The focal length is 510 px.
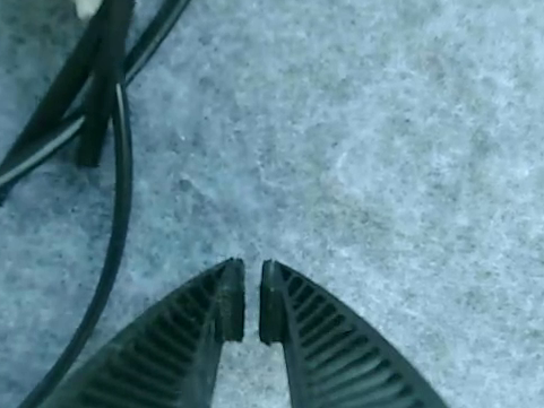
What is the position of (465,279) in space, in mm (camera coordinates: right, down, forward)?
(52, 21, 139)

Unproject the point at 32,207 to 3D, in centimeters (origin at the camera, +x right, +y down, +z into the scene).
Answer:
(-5.9, 0.1, 12.8)

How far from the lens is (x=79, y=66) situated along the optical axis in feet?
0.407

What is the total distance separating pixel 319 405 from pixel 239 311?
0.114 feet

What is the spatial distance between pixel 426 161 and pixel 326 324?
0.058m

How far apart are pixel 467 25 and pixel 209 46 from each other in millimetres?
69

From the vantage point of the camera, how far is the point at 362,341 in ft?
0.322

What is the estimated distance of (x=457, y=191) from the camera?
0.449ft

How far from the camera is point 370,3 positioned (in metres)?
0.132

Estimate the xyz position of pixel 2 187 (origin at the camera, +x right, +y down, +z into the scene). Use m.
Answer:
(-0.064, -0.004, 0.122)

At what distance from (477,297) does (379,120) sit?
55 mm

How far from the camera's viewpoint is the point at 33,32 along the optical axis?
126 mm

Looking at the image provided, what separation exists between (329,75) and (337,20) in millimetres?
14

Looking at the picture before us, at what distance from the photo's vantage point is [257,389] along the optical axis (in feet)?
0.441

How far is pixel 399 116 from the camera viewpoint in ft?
0.440

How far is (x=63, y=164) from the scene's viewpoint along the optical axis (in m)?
0.128

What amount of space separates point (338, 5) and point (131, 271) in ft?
0.286

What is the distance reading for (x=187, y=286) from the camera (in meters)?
0.111
